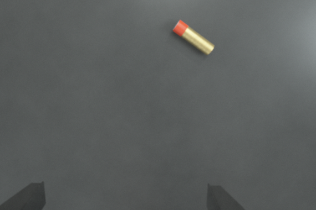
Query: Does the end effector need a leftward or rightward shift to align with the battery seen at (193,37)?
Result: right
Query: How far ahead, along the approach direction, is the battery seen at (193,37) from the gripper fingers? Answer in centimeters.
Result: 20.7
